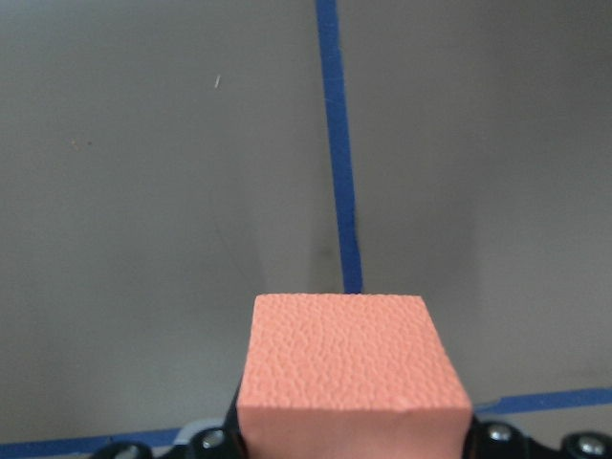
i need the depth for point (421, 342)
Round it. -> 13 centimeters
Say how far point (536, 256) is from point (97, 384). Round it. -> 23 centimeters
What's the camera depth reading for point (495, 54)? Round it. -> 21 centimeters
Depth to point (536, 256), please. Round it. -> 22 centimeters
